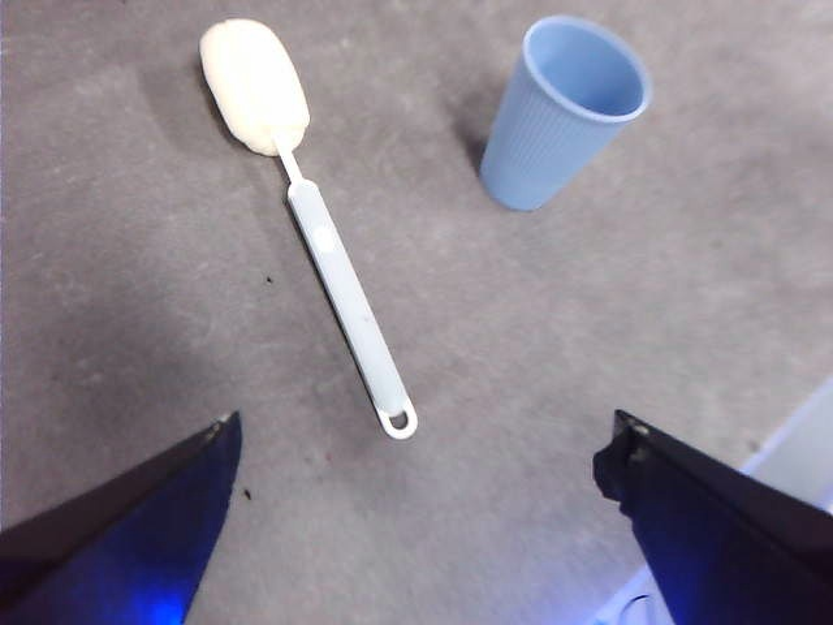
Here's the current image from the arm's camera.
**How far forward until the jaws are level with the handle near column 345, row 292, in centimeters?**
20.8

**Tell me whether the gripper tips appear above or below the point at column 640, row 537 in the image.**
Above

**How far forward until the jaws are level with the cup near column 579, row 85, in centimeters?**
30.9

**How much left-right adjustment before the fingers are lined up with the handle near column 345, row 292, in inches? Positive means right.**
-1.8

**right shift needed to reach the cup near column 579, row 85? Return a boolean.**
True

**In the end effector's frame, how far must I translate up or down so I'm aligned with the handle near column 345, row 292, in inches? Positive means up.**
-1.4

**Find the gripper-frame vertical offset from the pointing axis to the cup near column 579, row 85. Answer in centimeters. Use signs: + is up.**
7.6

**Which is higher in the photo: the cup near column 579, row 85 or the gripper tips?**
The cup near column 579, row 85

